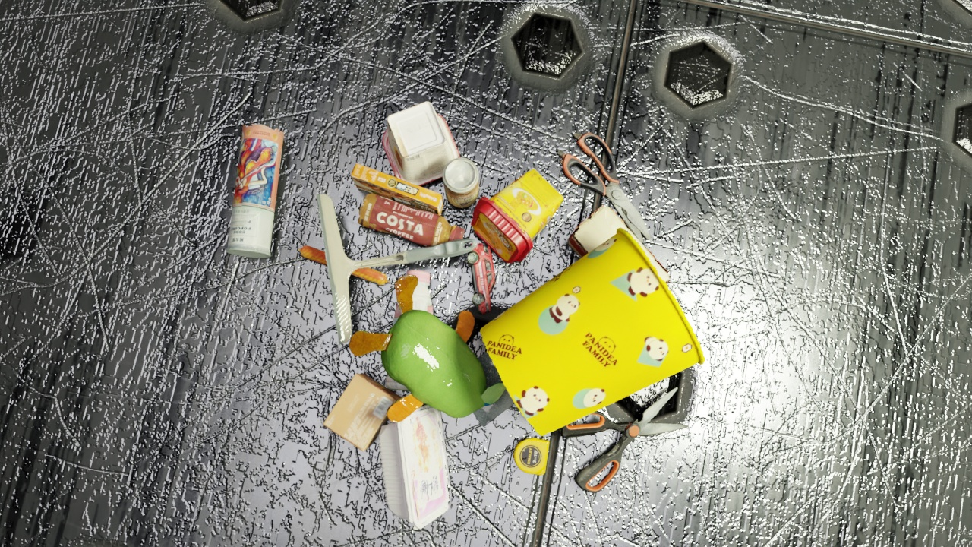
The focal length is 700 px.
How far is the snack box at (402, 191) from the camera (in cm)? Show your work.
Opposite edges: (351, 173), (443, 207)
Physical size across the line of sight ≈ 16.5 cm
Apparent size = √((443 − 351)² + (207 − 173)²) = 98 px
Depth = focal length × physical size ÷ apparent size = 700 × 16.5 ÷ 98 = 117.9 cm
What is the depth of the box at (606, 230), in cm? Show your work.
Opposite edges: (601, 206), (666, 281)
Physical size across the line of sight ≈ 16.6 cm
Apparent size = √((666 − 601)² + (281 − 206)²) = 99 px
Depth = focal length × physical size ÷ apparent size = 700 × 16.6 ÷ 99 = 117.4 cm
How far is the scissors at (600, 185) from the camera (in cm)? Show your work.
Opposite edges: (564, 153), (651, 240)
Physical size across the line of sight ≈ 21.2 cm
Apparent size = √((651 − 564)² + (240 − 153)²) = 123 px
Depth = focal length × physical size ÷ apparent size = 700 × 21.2 ÷ 123 = 120.7 cm
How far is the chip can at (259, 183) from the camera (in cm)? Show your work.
Opposite edges: (263, 125), (247, 257)
Physical size across the line of sight ≈ 22.3 cm
Apparent size = √((263 − 247)² + (257 − 125)²) = 133 px
Depth = focal length × physical size ÷ apparent size = 700 × 22.3 ÷ 133 = 117.4 cm
